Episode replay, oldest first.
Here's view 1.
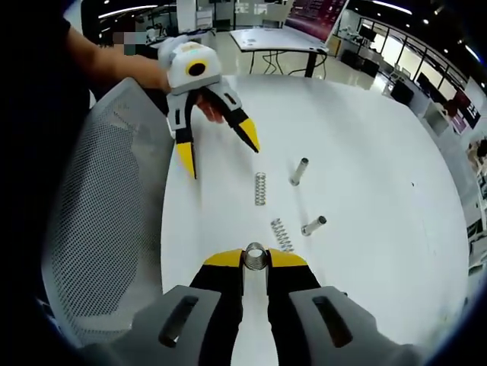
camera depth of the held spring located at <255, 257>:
110 millimetres
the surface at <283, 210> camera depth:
239 millimetres
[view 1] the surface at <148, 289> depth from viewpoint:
170 millimetres
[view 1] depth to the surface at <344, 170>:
282 millimetres
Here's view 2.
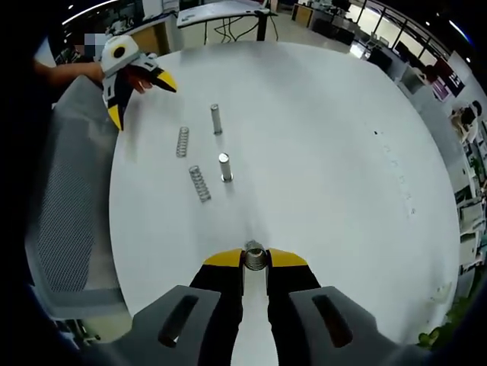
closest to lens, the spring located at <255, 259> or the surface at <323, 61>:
The spring located at <255, 259>
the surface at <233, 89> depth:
306 millimetres
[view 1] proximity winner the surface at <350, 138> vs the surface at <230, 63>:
The surface at <350, 138>
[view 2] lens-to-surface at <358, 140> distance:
282 millimetres
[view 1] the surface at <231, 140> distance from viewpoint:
310 millimetres
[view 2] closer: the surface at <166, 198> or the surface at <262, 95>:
The surface at <166, 198>
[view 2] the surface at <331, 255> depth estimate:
195 millimetres
